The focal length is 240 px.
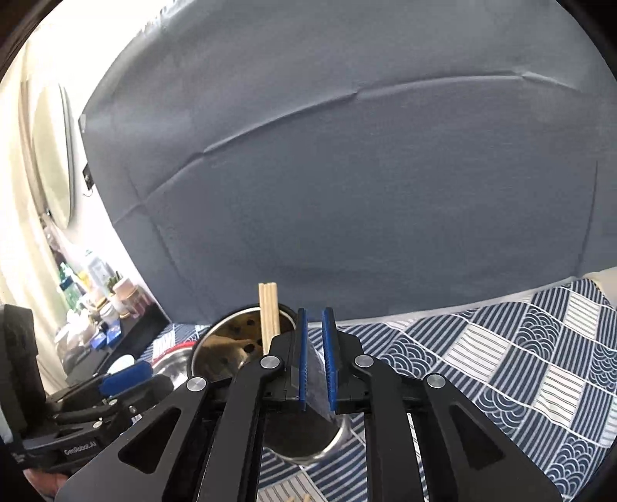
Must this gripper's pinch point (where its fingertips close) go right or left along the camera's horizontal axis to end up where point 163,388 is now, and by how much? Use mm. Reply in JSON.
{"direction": "left", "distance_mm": 103}

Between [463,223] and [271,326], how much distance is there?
246 millimetres

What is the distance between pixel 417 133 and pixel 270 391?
25.6 centimetres

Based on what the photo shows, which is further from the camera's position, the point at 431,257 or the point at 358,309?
the point at 358,309

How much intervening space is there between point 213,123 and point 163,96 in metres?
0.116

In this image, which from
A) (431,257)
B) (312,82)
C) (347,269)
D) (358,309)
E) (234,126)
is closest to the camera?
(312,82)

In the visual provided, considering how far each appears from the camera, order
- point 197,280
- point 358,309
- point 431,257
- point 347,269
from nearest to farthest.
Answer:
point 431,257 < point 347,269 < point 358,309 < point 197,280

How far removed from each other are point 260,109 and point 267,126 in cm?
2.4

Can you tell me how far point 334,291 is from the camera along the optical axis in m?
0.348

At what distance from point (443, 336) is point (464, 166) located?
22.6cm

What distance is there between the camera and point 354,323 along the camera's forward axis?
1.212 ft

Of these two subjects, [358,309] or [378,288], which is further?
[358,309]

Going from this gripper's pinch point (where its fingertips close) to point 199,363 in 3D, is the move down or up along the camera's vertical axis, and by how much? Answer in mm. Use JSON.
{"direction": "down", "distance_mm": 58}

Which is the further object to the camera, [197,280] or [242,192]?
[197,280]

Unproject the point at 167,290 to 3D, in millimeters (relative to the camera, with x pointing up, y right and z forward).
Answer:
(-80, -330, 484)

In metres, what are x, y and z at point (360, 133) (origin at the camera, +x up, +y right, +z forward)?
(0.131, 0.055, 0.223)

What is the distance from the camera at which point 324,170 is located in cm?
25.6

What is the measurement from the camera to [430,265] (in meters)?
0.284

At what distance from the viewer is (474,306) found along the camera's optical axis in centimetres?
29.6

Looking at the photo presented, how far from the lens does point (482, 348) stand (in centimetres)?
23.6

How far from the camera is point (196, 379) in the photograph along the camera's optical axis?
0.217 feet

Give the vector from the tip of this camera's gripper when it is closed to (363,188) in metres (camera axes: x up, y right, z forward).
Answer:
(0.114, 0.061, 0.127)

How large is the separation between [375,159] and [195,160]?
0.238 metres

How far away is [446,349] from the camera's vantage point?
0.263 m

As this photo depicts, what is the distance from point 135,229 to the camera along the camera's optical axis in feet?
1.341

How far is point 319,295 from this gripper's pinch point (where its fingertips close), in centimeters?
23.1

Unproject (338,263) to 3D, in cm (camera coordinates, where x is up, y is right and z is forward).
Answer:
(-0.9, 4.1, 31.9)
